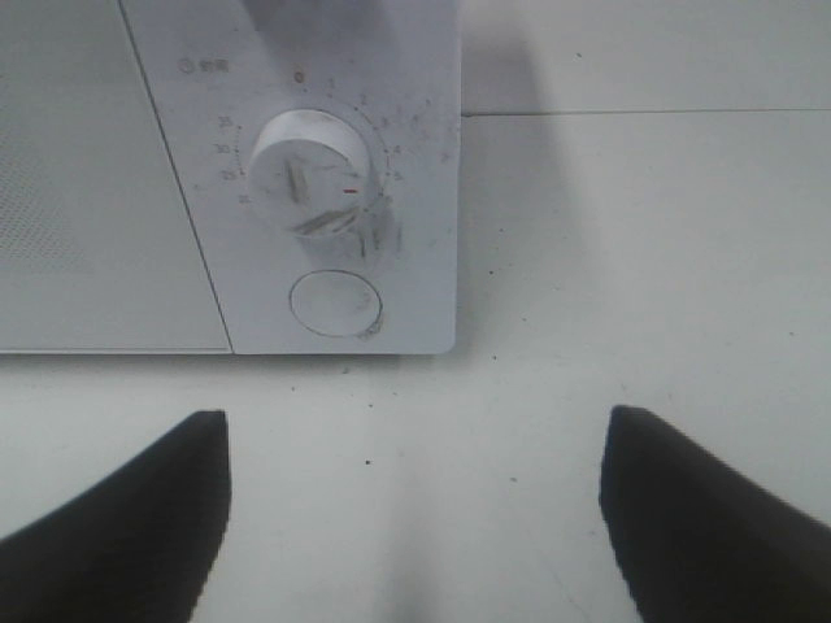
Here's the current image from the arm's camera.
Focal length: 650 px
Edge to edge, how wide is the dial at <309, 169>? 0.039 m
